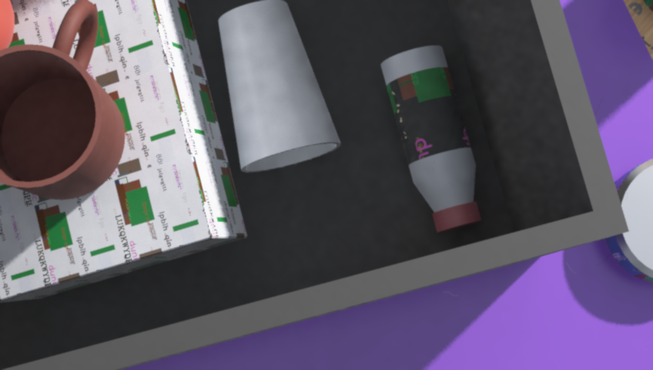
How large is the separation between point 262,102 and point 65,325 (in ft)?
0.671

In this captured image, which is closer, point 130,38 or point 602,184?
point 602,184

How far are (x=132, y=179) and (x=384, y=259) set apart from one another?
186 millimetres

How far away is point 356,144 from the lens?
2.489 feet

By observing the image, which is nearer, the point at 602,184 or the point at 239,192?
the point at 602,184

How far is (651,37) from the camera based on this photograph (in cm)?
77.1

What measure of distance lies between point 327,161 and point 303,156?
17mm

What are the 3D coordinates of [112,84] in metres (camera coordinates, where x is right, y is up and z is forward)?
(-0.130, 0.061, 0.670)

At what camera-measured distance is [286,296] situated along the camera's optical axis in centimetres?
53.0

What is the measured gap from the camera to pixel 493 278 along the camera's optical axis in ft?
2.463

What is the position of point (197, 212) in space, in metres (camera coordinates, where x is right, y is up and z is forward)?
(-0.076, -0.016, 0.652)

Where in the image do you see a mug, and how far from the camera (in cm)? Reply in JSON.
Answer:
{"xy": [58, 114], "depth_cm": 66.2}

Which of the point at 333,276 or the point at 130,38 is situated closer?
the point at 130,38

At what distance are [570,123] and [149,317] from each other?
0.336 metres

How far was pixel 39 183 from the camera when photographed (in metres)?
0.576

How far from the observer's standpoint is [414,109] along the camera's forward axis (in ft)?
2.364

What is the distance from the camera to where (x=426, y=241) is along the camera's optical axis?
75.1 centimetres

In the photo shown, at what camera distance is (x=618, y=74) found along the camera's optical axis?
768mm
